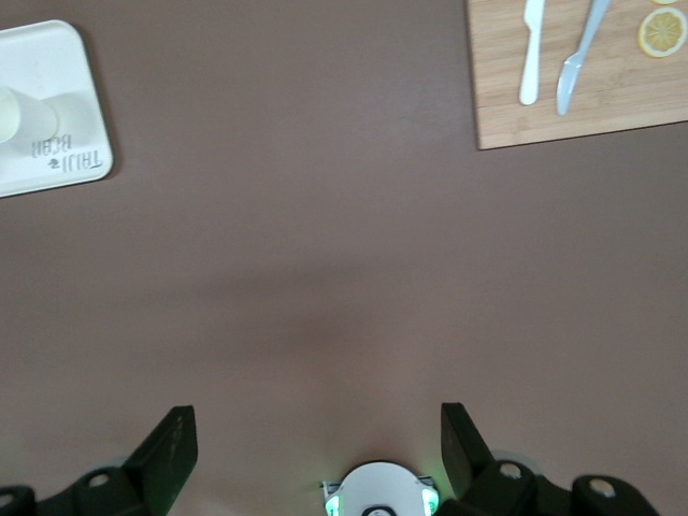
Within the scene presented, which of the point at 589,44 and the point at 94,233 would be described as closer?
the point at 589,44

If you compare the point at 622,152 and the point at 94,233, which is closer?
the point at 622,152

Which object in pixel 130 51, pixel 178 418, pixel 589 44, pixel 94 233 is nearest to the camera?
pixel 178 418

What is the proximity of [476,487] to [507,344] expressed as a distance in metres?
0.580

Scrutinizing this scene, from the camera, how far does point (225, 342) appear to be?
658 millimetres

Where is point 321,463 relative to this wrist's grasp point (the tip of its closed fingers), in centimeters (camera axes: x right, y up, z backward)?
(-3.0, -28.0, -52.5)

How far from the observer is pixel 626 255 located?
1.954 ft

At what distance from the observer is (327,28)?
563 mm

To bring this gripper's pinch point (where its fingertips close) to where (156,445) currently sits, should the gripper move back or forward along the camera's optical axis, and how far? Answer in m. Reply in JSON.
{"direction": "back", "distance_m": 0.044}

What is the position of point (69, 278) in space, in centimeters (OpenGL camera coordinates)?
(-43.9, -3.1, -65.4)

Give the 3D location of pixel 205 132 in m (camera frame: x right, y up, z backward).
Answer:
(-0.203, 0.183, -0.599)

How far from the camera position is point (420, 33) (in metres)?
0.557

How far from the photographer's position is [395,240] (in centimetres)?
61.2

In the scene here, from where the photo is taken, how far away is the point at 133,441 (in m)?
0.701

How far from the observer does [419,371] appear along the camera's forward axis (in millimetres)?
648

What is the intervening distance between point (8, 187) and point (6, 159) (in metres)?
0.042

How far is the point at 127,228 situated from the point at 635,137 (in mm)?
745

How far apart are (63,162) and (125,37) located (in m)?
0.205

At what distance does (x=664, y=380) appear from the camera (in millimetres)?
627

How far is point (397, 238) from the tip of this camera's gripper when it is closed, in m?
0.464

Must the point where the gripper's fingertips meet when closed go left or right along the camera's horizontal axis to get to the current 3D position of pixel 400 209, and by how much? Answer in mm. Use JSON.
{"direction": "right", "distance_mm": 89}

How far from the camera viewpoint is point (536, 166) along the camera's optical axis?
0.580 metres

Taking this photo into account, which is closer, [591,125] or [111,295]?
[591,125]

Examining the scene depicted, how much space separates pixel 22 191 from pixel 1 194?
0.108 feet

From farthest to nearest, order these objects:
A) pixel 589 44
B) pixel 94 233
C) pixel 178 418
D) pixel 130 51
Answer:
pixel 94 233
pixel 130 51
pixel 589 44
pixel 178 418

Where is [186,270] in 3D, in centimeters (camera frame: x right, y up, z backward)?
(-24.7, -1.6, -64.0)

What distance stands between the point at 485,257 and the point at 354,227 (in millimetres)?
197
